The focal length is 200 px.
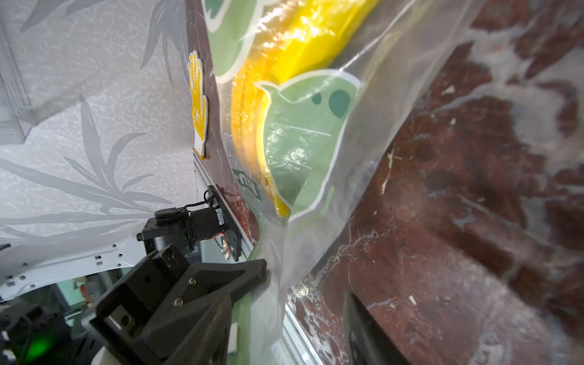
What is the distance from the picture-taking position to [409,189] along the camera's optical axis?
11.9 centimetres

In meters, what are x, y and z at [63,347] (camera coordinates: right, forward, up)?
(-0.185, 0.171, -0.127)

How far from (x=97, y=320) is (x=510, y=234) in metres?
0.221

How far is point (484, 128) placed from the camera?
88mm

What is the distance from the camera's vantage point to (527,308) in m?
0.086

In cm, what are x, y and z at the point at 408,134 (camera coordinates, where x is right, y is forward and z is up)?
(6.9, 11.4, 2.6)

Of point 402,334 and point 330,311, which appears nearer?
point 402,334

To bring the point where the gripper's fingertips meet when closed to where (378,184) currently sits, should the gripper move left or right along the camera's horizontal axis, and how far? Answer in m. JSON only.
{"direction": "right", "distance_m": 0.061}

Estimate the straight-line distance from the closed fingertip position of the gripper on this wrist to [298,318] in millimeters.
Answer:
188

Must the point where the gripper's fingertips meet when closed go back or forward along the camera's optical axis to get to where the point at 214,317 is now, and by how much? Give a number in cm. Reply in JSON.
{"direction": "back", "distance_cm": 1.8}

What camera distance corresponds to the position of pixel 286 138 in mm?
157

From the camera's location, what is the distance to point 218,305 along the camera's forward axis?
0.083 metres

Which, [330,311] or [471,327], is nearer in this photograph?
[471,327]

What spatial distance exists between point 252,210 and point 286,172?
173 mm

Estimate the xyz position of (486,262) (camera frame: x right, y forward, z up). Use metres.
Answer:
(0.093, 0.095, -0.034)

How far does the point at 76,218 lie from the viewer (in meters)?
0.598

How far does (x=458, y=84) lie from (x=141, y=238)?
0.446 meters

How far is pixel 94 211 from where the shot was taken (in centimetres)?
61.6

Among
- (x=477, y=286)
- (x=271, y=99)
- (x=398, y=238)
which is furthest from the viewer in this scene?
(x=271, y=99)

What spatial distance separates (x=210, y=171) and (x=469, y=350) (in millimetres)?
530

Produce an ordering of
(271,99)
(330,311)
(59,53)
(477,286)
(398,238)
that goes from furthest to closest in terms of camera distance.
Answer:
(59,53) → (330,311) → (271,99) → (398,238) → (477,286)

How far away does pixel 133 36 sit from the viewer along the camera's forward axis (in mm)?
497

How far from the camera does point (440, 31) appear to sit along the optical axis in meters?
0.096

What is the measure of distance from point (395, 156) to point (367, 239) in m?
0.059

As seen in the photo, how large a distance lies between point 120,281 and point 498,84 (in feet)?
0.766

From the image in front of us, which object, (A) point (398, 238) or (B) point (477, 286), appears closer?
(B) point (477, 286)

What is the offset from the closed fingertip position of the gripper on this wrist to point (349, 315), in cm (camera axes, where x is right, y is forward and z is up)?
(2.6, -0.9, -0.1)
